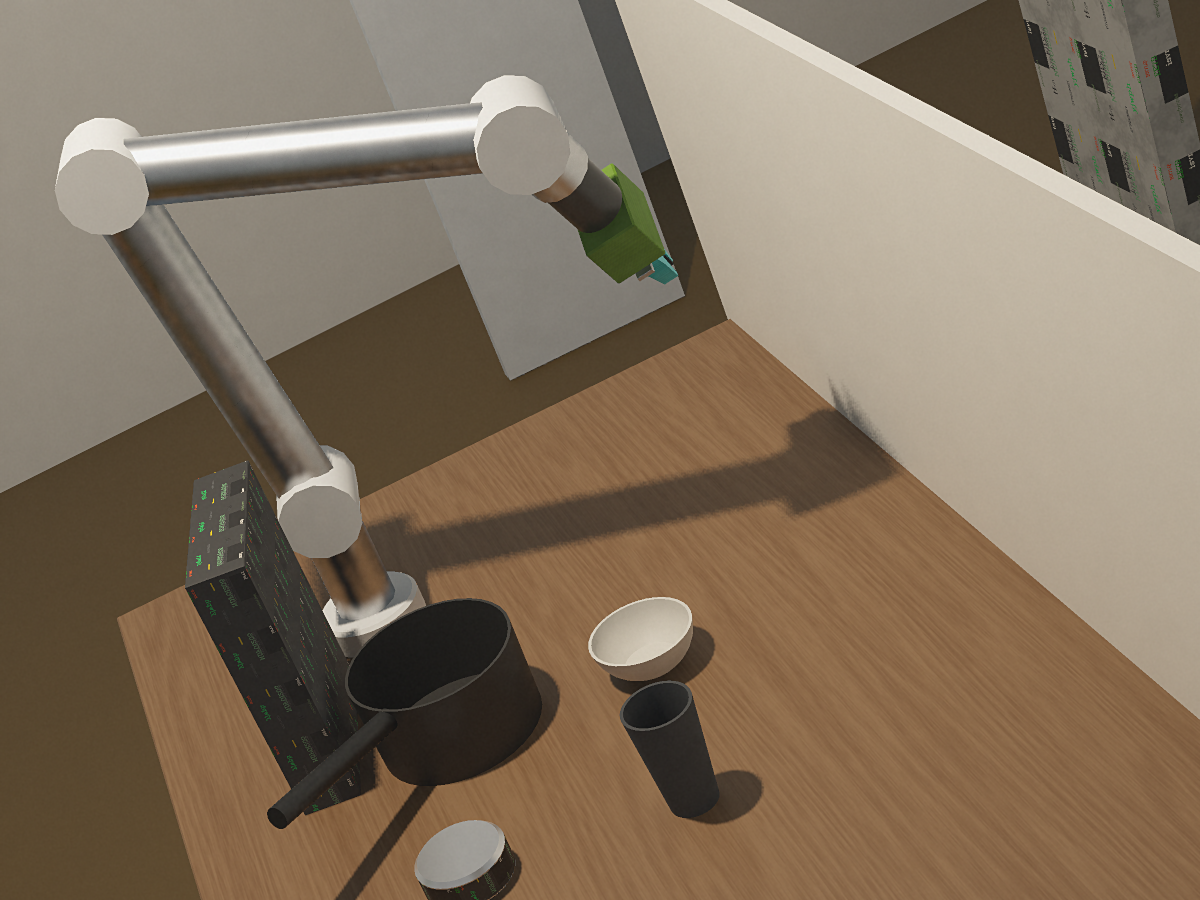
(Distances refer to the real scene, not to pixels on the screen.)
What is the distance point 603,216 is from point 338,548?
0.452 m

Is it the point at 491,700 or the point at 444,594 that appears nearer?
the point at 491,700

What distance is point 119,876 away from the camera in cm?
324.8

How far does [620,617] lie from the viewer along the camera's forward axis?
7.030 feet

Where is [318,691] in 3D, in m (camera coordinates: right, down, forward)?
(-0.268, 0.230, 2.078)

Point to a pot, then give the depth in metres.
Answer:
[424, 674], 2.189 metres

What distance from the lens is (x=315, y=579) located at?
248.1cm

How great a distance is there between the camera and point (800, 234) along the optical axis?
2.226 meters

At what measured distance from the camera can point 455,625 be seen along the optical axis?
7.119 feet

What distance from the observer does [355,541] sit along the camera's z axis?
226.7 cm

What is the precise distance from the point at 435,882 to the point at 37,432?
287.4 centimetres

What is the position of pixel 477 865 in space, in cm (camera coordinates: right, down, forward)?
(-10.6, 36.0, 189.0)

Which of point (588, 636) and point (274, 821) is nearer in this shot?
point (274, 821)

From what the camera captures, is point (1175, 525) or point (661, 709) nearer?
point (1175, 525)

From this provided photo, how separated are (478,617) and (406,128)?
488 millimetres

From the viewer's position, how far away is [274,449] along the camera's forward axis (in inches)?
86.55

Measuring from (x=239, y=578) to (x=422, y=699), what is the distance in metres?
0.299

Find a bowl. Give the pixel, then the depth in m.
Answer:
[643,638], 2.143 m

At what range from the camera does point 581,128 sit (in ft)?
13.273
